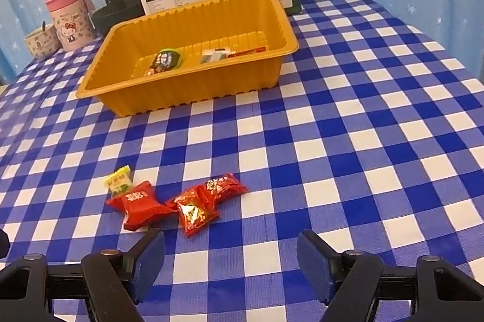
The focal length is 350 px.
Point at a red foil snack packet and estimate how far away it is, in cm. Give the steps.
Pixel: (194, 210)
Endpoints: (179, 218), (209, 199)
Size in pixels = √((209 − 179)² + (218 − 199)²) = 36 px
Actual size ≈ 3.1 cm
Depth = focal length × actual size / size in pixels = 350 × 3.1 / 36 = 30.1 cm
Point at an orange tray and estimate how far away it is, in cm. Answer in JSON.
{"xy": [248, 19], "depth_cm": 52.5}
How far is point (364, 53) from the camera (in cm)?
44.2
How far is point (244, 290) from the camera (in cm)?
23.8
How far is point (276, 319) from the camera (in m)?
0.215
